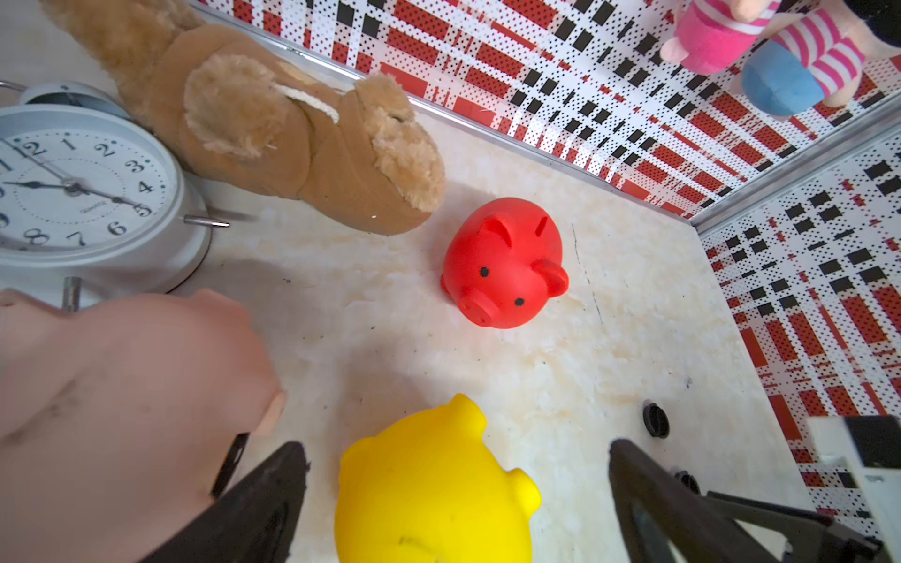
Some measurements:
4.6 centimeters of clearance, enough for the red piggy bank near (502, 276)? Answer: no
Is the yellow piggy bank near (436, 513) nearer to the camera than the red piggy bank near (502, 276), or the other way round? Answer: the yellow piggy bank
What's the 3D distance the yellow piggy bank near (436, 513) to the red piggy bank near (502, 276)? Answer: 15.3 centimeters
